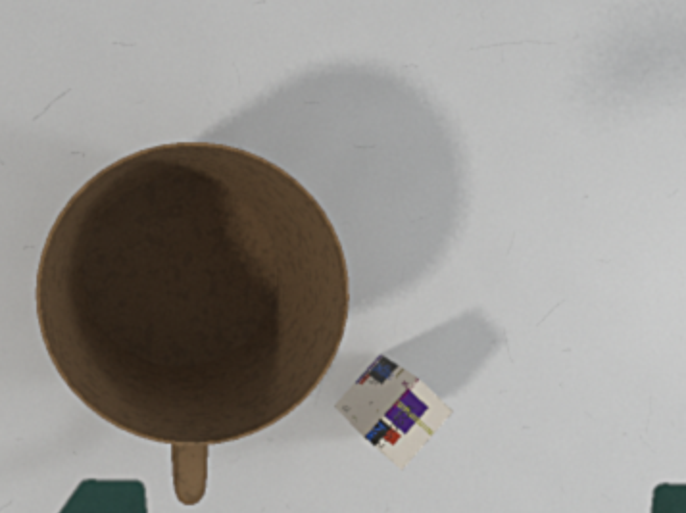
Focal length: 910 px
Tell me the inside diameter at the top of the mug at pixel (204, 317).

0.095 metres

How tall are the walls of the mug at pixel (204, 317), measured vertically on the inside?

0.087 metres

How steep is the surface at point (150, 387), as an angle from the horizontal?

83 deg

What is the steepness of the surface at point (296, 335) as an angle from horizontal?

84 deg

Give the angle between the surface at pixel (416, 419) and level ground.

0 deg

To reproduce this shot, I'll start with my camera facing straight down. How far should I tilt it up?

14 deg

